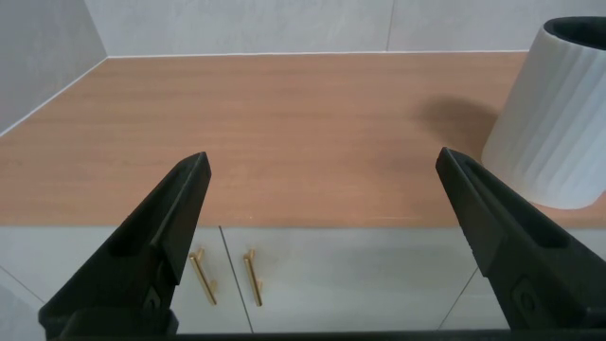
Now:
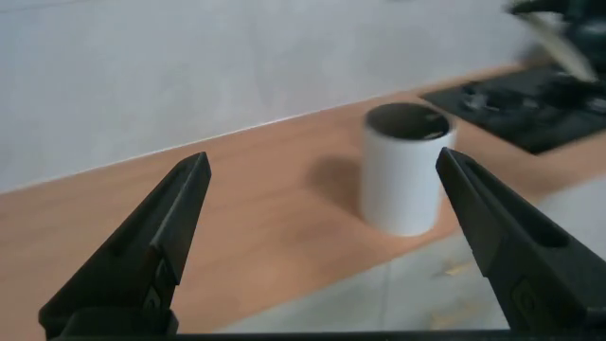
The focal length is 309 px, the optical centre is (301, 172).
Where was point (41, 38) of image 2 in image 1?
out of view
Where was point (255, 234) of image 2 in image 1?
[343, 148]
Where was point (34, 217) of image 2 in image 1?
[140, 81]
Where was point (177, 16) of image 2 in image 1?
out of view
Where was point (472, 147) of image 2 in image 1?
out of view
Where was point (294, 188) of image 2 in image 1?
[402, 118]
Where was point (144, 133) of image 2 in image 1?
[256, 28]
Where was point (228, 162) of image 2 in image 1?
[332, 77]
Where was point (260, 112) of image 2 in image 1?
[382, 36]
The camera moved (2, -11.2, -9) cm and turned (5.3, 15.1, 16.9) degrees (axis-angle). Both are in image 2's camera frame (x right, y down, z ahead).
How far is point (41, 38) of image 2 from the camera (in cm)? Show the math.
Match in image 1: out of view, so can't triangulate
Depth ≈ 65.5 cm
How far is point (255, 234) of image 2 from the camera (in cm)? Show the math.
Match in image 1: (343, 148)
Lens distortion: small
Without the rotation = (343, 148) rotated by (-5.3, -15.1, -16.9) degrees = (258, 177)
Parallax in y = 177 − 234 = -57 px
Pixels from centre = 177 − 172 = 5 px
Depth = (focal length × move down − pixels from centre × move ahead) ÷ parallax = (309 × (-11.2) − 5 × (-9)) ÷ (-57) = (-3460.8 − (-45)) ÷ (-57) = -3415.8 ÷ (-57) = 59.9 cm
